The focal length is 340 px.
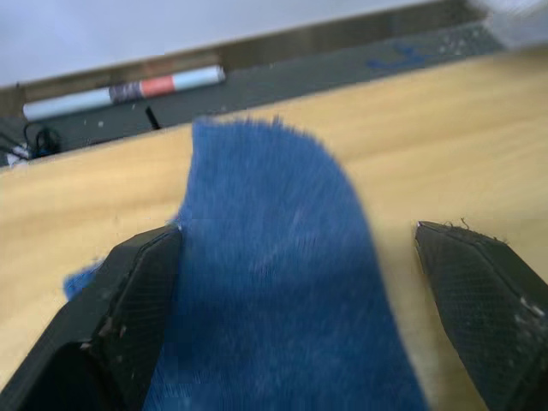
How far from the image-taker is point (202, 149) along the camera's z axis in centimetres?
11.9

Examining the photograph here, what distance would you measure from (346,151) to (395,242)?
35 millimetres

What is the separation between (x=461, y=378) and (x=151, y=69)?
108.7 cm

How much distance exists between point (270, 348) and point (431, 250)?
5.2cm

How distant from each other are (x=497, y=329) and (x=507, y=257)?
0.016m

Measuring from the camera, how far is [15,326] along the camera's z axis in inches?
3.93

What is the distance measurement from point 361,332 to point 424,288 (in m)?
0.022

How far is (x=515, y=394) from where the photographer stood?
0.205ft

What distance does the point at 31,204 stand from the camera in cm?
12.1

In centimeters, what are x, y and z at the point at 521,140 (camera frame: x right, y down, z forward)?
(8.1, -2.0, 10.7)

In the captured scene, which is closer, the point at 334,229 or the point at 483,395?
the point at 483,395

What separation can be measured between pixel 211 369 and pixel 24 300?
0.066m

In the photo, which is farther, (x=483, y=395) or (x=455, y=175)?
(x=455, y=175)

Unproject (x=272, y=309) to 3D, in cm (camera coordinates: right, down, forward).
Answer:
(0.0, 2.9, 9.1)

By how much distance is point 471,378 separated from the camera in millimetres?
74

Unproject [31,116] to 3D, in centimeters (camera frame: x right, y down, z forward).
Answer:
(-74.1, -27.3, 103.1)

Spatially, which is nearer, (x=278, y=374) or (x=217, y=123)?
(x=278, y=374)

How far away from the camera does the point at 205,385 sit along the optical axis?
83 mm

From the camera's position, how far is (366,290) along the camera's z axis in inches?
3.59

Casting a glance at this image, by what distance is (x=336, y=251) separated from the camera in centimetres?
9.7

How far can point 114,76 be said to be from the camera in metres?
0.992
